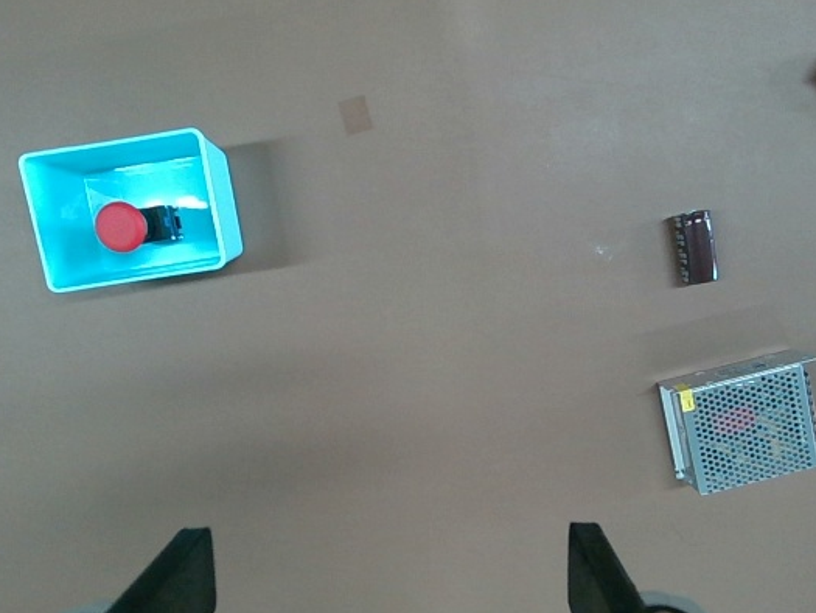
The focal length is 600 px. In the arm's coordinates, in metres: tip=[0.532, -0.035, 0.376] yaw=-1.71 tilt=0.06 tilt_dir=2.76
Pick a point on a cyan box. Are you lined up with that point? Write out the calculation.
Cyan box: at (48, 235)
Where the gripper would land: (427, 317)
Error right in the image: about -0.297 m
Error up in the image: about 0.082 m
Image right, in the arm's axes = (cos(yaw), sin(yaw)) = (cos(-1.71), sin(-1.71)) = (-0.139, -0.990)
Image up, in the arm's axes = (-sin(yaw), cos(yaw)) = (0.990, -0.139)
Move = error right * image right + error up * image up = -0.297 * (-0.139, -0.990) + 0.082 * (0.990, -0.139) = (0.122, 0.283) m
New position = tip + move = (0.532, -0.035) + (0.122, 0.283) = (0.654, 0.248) m
Length of the move = sqrt(0.122^2 + 0.283^2) = 0.308 m
Lined up (within 0.02 m)? 0.308 >= 0.02, so no
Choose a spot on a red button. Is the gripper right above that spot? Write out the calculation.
Red button: at (118, 226)
Where the gripper would land: (427, 317)
Error right in the image: about -0.231 m
Error up in the image: about 0.088 m
Image right, in the arm's axes = (cos(yaw), sin(yaw)) = (cos(-1.71), sin(-1.71)) = (-0.139, -0.990)
Image up, in the arm's axes = (-sin(yaw), cos(yaw)) = (0.990, -0.139)
Move = error right * image right + error up * image up = -0.231 * (-0.139, -0.990) + 0.088 * (0.990, -0.139) = (0.119, 0.216) m
New position = tip + move = (0.532, -0.035) + (0.119, 0.216) = (0.651, 0.181) m
Length of the move = sqrt(0.119^2 + 0.216^2) = 0.247 m
Lined up (within 0.02 m)? 0.247 >= 0.02, so no
